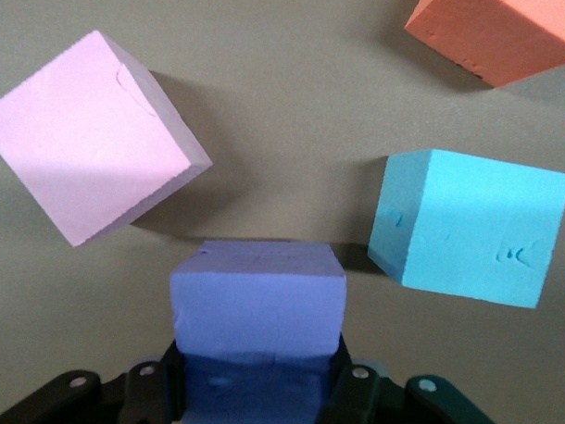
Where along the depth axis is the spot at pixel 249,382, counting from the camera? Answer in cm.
Depth: 12.3 cm.

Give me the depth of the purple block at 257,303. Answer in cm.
Maybe 11.9 cm.

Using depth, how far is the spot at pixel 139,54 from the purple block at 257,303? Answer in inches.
The distance is about 6.0 in.

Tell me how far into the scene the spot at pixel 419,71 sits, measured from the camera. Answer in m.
Around 0.195 m.

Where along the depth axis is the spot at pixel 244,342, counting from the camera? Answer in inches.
4.8 in, roughly.

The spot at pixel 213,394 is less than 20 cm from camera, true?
Yes

